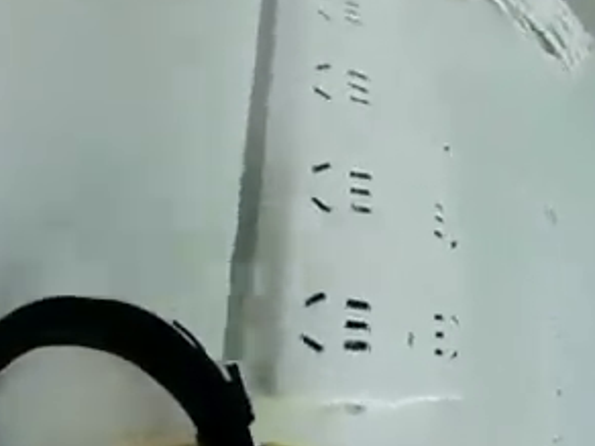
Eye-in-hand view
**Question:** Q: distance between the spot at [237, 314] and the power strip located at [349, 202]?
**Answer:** Best guess: 2 inches.

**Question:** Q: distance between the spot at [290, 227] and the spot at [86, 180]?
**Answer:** Best guess: 3 inches.

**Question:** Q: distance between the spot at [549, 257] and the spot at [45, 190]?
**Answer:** Best guess: 12 inches.

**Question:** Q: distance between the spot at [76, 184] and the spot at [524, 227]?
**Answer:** Best guess: 10 inches.

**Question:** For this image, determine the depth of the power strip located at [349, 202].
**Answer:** Roughly 6 inches from the viewpoint.

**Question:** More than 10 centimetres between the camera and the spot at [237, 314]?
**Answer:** Yes.

